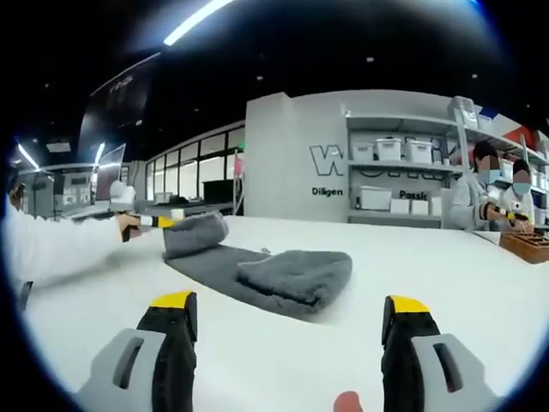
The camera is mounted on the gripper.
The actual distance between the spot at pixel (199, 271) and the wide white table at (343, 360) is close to 28.4 cm.
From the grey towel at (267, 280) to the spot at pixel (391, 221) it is 242.6 cm.
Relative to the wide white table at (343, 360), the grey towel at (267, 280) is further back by 13.1 cm.
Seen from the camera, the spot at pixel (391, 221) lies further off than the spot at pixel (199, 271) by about 186.8 cm.
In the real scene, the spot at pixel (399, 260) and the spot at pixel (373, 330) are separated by 27.7 cm, point to point.
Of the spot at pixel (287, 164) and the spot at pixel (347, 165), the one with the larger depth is the spot at pixel (287, 164).
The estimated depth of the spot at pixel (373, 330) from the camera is 16.5 cm.
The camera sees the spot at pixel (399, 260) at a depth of 37.6 cm.
